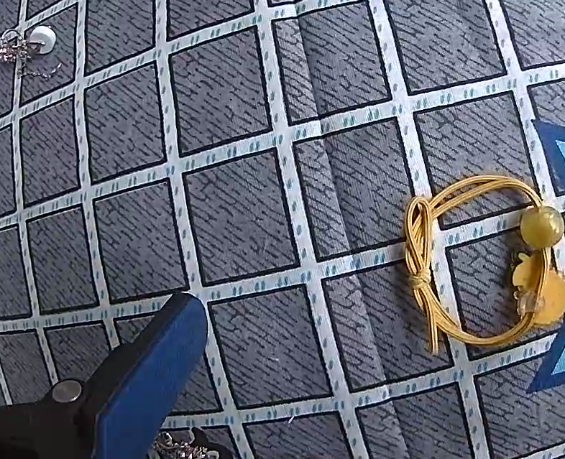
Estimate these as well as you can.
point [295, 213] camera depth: 14.1 centimeters
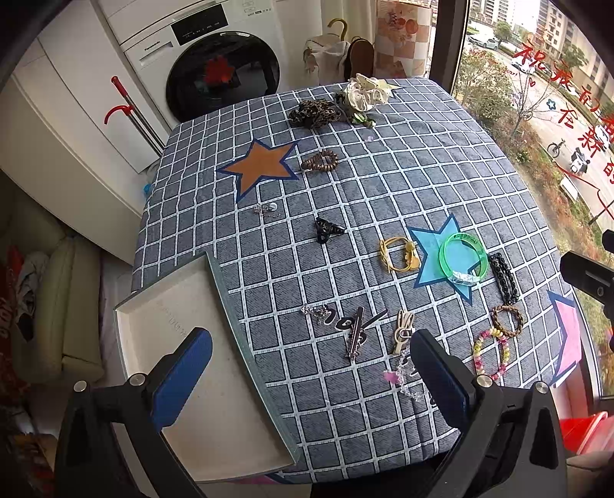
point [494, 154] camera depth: 35.1 centimeters
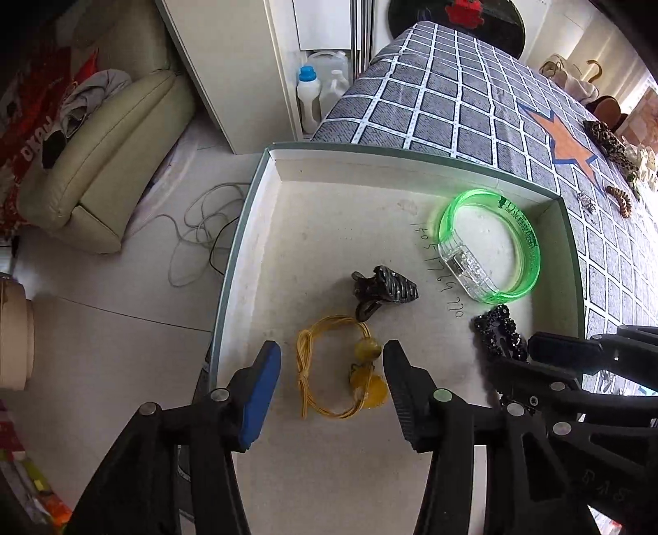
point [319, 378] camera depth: 13.3 centimeters
